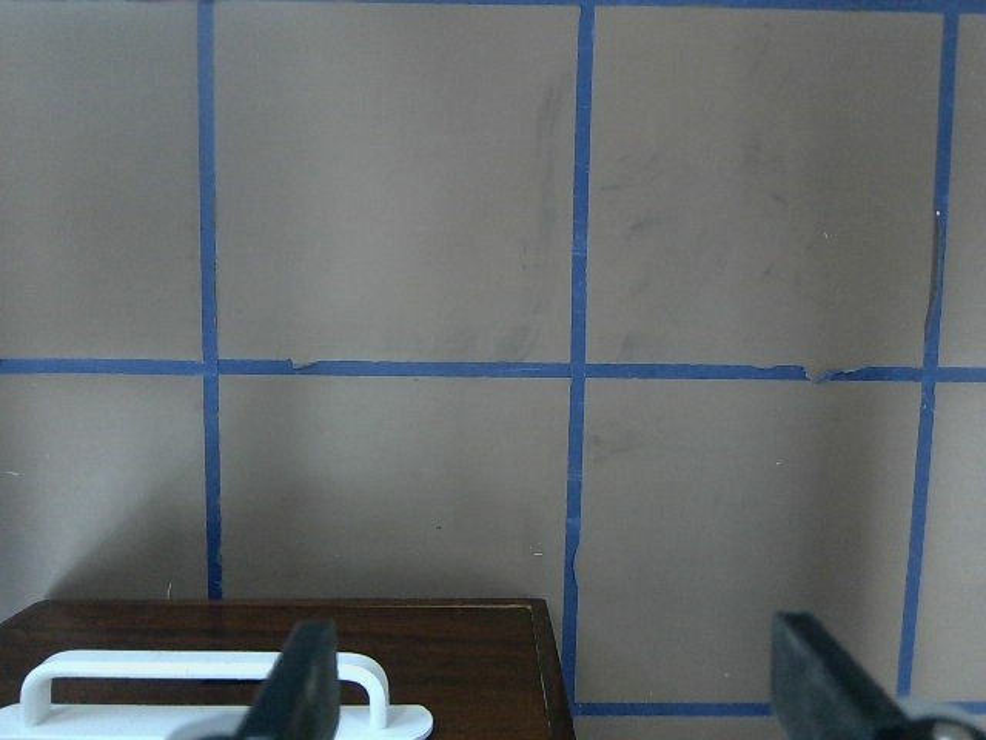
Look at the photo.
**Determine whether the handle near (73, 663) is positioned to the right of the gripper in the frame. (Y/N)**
N

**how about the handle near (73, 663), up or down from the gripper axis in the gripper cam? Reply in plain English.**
Shift down.

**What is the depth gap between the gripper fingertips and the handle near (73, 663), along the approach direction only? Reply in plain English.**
That'd be 15.6cm.

